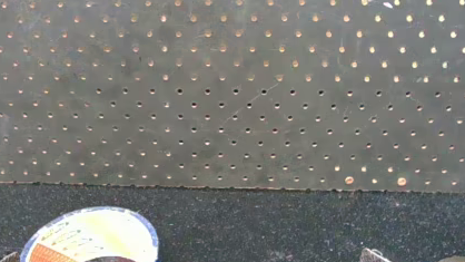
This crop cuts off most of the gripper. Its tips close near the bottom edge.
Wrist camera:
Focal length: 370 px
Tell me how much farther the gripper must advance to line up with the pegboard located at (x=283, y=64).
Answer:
245 mm.
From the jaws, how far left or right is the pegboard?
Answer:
77 mm to the right.
